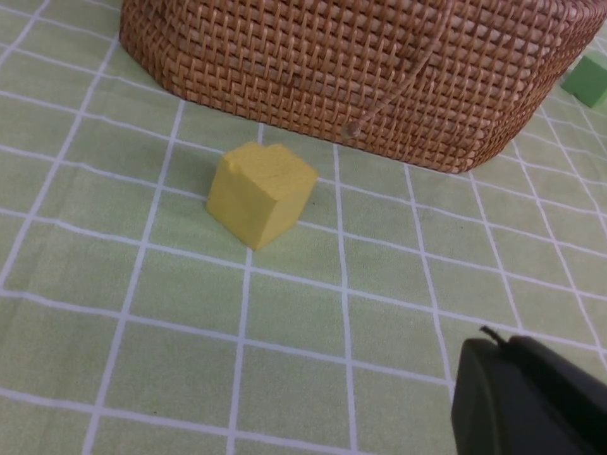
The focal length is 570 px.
- Need depth of the spot at pixel (520, 283) from the camera. (Unit: inches)
- about 12.4 inches
- Depth of the spot at pixel (446, 78) from the viewer in inches?
- about 12.3 inches
- Distance of the spot at pixel (588, 251) from the lens in inches?
- about 14.5 inches
- How far is it from the spot at pixel (446, 78) over to the spot at pixel (520, 283) in inches?
- about 4.6 inches
- What's the distance from my viewpoint to the spot at pixel (65, 218) in inches?
- about 8.9 inches
- Would the spot at pixel (457, 86) be farther from the viewpoint than the spot at pixel (271, 334)? Reply YES or NO.
- YES
